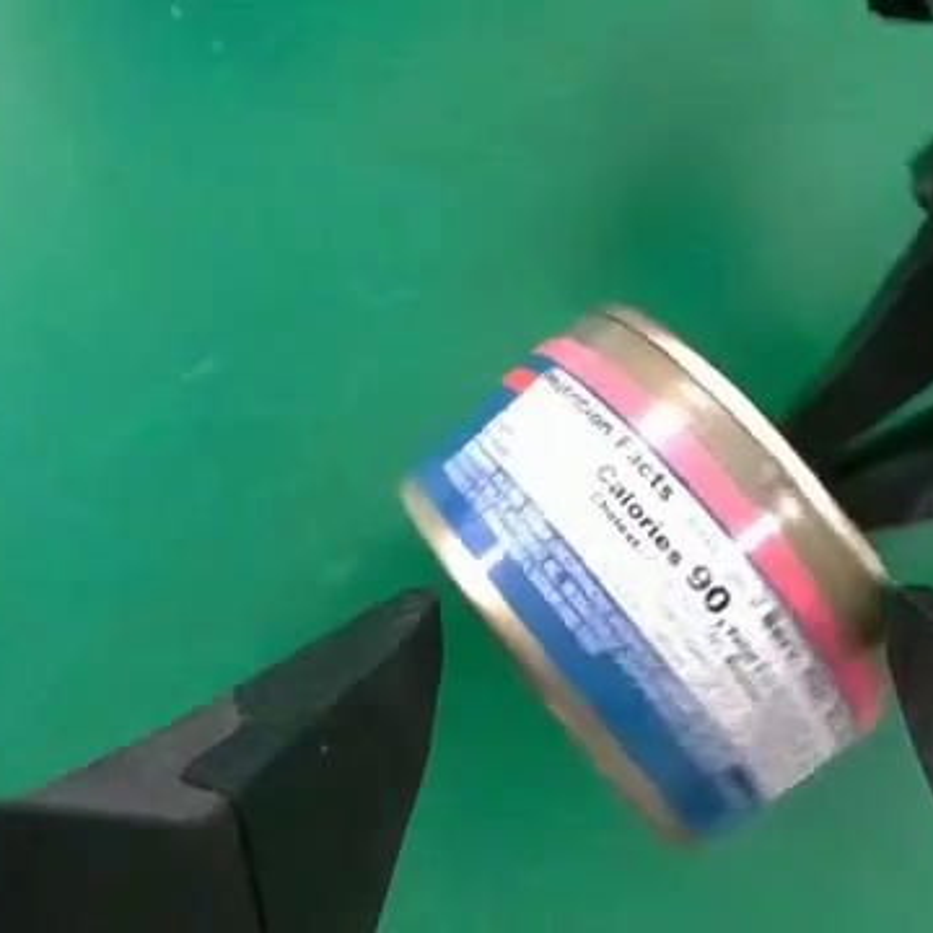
Is the can at pixel x=649, y=610's width bigger than 1 inch? Answer yes or no. Yes.
Okay, and how long is the can at pixel x=649, y=610? Measure in inches. Tell me briefly. 2.7 inches or so.
